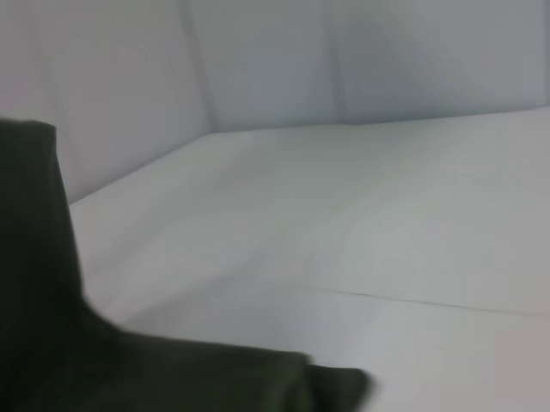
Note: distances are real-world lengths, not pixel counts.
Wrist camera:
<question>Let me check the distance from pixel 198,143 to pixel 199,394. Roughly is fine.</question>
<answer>926 millimetres.</answer>
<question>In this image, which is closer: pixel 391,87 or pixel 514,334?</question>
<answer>Pixel 514,334.</answer>
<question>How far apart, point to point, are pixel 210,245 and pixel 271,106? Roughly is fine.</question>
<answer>608 millimetres.</answer>
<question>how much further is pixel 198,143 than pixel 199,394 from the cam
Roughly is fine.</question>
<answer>866 millimetres.</answer>
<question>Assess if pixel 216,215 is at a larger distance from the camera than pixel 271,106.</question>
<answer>Nope.</answer>
